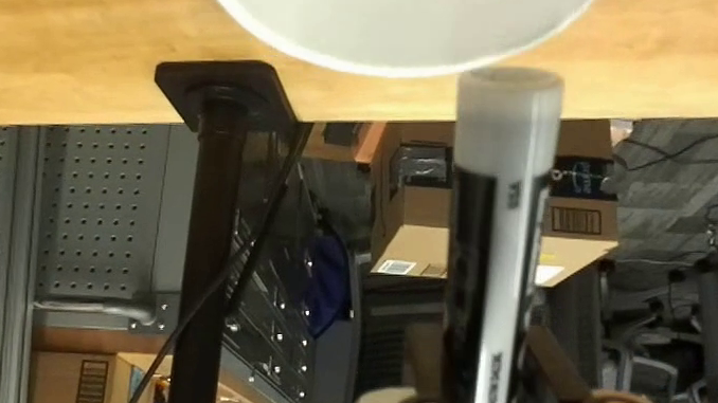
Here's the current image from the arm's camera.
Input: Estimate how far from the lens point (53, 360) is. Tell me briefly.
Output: I'd estimate 110.3 cm.
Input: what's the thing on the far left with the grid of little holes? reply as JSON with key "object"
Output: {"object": "grey perforated panel"}
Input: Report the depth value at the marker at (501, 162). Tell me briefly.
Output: The marker at (501, 162) sits about 13.0 cm away.
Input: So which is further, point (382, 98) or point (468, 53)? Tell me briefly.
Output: Point (382, 98) sits farther back.
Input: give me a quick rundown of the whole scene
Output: A light wood surface runs across the top with part of a round white dish-like object on it, and a blurry black, white and grey marker is in front near the middle. A dark pole with a square plate meets the wood on the left. Behind are cardboard boxes, a grey perforated panel and a cluttered floor area.
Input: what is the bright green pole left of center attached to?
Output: The pole is actually dark brown or black, not green, and its square plate meets the wooden surface.
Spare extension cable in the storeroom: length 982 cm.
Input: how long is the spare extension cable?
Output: 982 cm
